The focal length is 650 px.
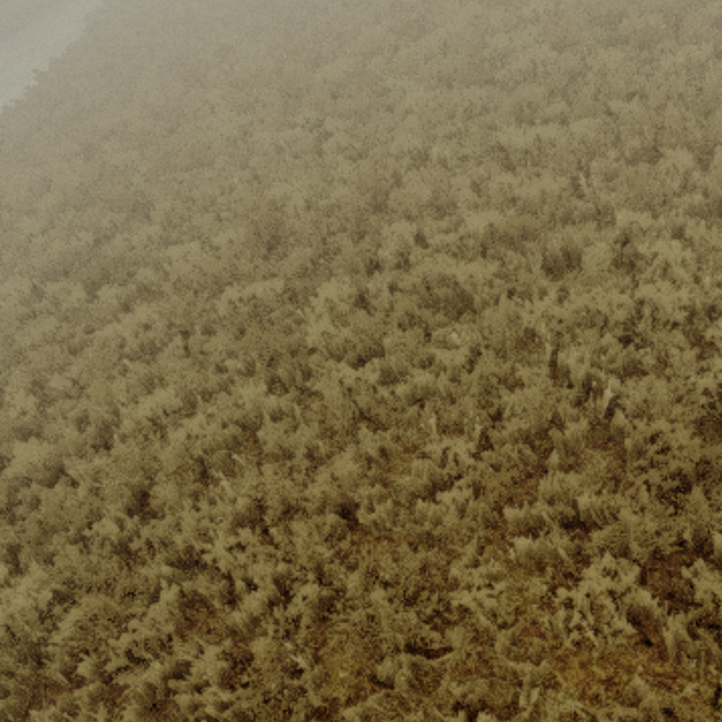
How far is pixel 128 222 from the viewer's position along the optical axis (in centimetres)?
1280

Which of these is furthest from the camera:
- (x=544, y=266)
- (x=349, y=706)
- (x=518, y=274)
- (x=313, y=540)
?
(x=544, y=266)

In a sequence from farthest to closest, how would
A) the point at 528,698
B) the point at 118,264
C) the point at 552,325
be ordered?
1. the point at 118,264
2. the point at 552,325
3. the point at 528,698

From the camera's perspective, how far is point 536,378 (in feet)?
20.8

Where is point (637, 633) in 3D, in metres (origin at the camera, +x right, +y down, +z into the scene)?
(2.04, 2.02, 4.69)

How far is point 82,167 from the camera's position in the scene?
50.1 ft

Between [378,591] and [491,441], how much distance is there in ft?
6.56

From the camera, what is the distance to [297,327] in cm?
826

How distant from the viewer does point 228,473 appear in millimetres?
7180

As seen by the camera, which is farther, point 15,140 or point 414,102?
point 15,140

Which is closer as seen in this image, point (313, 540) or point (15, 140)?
point (313, 540)

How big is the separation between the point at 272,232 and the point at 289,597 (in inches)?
250

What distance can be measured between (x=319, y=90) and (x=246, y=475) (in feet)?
33.2

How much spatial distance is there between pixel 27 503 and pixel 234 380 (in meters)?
2.83

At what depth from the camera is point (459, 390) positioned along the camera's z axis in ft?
21.8

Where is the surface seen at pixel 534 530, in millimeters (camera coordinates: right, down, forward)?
(1504, 1480, 5564)

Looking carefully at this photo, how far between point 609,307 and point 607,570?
2.82 metres

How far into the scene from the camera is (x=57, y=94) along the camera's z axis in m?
22.8

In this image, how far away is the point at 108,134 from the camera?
1751 cm

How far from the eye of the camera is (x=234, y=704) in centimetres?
489

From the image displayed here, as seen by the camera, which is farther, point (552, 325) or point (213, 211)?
point (213, 211)

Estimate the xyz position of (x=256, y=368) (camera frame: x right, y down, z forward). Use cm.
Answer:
(-128, 11, 798)

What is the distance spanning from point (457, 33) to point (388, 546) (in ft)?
40.5
